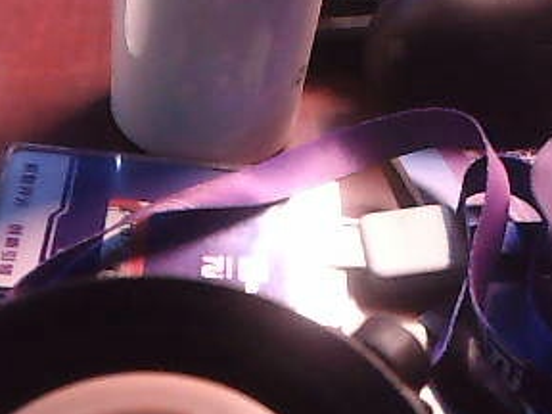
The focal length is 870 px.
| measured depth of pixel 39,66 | 32 cm |
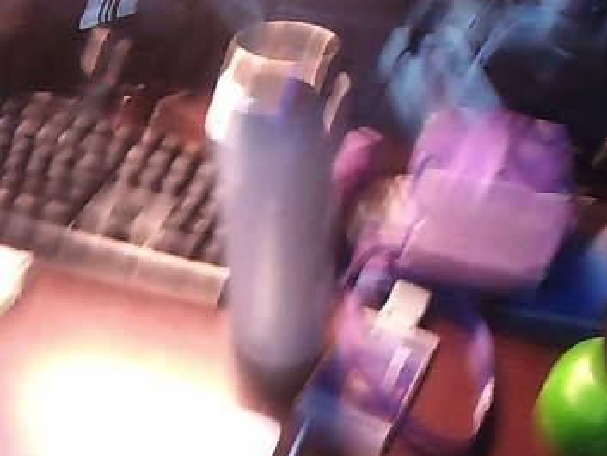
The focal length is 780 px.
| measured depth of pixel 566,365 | 41 cm |
